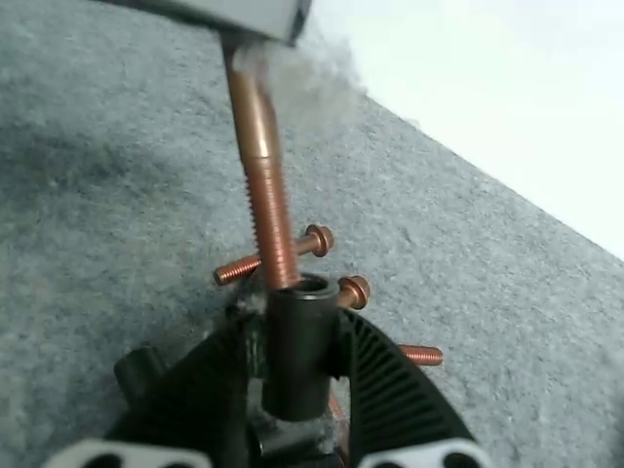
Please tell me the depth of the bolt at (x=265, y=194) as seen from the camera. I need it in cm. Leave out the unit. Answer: 11.7
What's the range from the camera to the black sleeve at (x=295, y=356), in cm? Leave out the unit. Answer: 11.3
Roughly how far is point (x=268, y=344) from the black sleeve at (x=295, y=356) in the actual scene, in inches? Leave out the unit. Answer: 0.3
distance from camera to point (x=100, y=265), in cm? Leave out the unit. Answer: 21.2
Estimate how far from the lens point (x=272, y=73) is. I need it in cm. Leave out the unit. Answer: 11.3
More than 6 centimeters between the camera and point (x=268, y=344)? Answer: yes
